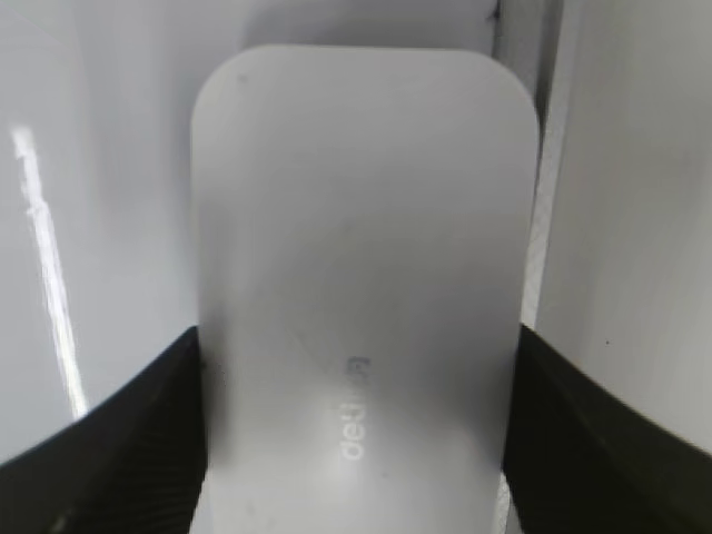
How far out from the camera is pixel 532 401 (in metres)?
0.10

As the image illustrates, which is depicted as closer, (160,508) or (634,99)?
(160,508)

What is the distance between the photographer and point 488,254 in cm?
9.8

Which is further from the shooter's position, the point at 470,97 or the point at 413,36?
the point at 413,36

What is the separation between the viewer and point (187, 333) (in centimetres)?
11.1

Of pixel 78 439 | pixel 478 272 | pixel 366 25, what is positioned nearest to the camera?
pixel 78 439

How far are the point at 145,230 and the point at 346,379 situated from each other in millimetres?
73

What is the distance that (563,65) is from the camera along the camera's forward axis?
0.13 m

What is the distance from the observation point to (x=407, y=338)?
10.1 centimetres

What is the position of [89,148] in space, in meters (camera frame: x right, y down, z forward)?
(-0.067, -0.025, 0.137)

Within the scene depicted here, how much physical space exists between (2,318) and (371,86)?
0.13 m

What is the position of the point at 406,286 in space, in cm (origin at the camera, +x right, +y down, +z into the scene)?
(0.9, 0.7, 9.9)

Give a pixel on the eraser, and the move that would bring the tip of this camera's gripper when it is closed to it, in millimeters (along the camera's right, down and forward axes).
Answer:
[357, 221], offset (1, -30, -24)

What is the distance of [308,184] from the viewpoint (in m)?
0.10

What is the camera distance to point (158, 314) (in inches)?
5.98

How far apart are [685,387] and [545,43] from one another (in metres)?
0.10

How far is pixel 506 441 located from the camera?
0.11m

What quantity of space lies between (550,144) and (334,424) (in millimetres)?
83
